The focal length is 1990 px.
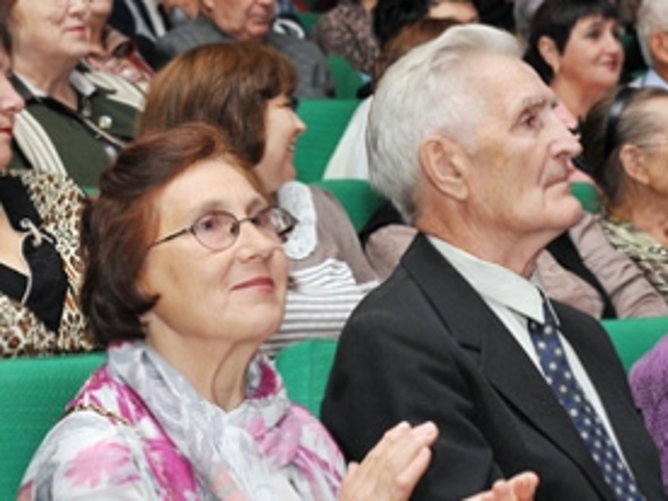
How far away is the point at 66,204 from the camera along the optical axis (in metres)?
3.03

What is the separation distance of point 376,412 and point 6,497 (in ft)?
1.46

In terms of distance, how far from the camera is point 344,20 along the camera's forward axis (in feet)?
20.5

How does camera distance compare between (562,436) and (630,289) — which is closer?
(562,436)

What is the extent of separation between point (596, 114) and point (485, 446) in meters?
1.75

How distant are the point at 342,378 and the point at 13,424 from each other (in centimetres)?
41

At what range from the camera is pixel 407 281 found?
8.27 feet

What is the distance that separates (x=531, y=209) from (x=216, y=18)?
3217 mm

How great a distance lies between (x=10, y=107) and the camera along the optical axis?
9.51 ft

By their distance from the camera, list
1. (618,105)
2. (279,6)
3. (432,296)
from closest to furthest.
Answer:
(432,296) < (618,105) < (279,6)

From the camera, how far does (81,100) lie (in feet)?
13.9

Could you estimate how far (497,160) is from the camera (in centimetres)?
258

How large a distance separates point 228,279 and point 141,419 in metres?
0.19

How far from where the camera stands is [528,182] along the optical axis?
2580 mm

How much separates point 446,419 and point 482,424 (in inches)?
3.5

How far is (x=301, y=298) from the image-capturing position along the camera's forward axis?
3.19 m

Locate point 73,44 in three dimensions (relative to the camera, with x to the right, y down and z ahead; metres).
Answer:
(-0.51, -0.40, 3.86)

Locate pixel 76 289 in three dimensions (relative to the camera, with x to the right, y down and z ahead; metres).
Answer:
(-0.37, 0.06, 2.83)

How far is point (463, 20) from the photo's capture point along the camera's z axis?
4782 millimetres

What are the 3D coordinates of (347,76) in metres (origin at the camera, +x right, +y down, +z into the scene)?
(0.04, -0.52, 5.98)

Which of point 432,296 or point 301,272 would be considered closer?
point 432,296

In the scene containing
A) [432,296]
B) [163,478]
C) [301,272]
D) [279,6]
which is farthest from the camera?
[279,6]

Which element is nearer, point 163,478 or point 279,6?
point 163,478
